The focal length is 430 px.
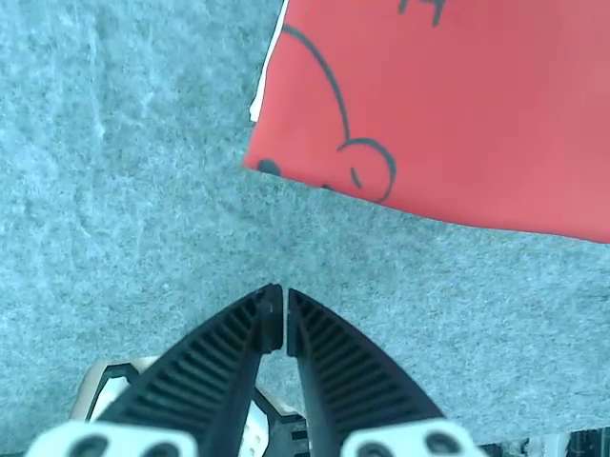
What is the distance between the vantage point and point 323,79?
0.502 feet

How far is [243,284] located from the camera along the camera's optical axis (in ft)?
0.805

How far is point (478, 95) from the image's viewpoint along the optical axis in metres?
0.152

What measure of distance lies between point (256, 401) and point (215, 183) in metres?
0.137

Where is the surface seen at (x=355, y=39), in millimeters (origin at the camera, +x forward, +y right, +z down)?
(152, 15, -67)

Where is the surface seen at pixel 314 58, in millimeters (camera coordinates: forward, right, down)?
(151, 0, -60)

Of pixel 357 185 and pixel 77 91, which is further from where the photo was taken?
pixel 77 91

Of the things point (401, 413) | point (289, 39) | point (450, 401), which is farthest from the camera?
point (450, 401)

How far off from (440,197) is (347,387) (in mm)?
88

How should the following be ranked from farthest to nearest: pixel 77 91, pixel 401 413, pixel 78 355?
pixel 78 355 > pixel 77 91 > pixel 401 413

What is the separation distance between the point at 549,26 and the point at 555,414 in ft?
0.835

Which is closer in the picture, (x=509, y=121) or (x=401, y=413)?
(x=401, y=413)

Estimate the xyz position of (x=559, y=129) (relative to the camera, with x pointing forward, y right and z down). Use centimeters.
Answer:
(15.0, 8.5, -3.5)

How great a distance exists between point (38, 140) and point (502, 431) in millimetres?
329

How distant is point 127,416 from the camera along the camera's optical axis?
80 millimetres

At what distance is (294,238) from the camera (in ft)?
0.790

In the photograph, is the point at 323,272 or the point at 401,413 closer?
the point at 401,413

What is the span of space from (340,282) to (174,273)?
0.094 meters

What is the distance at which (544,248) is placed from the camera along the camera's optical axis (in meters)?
0.256

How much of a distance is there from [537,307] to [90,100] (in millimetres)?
278

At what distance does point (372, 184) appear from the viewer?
0.157m

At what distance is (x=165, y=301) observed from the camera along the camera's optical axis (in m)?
0.244

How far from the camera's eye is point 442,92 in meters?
0.153
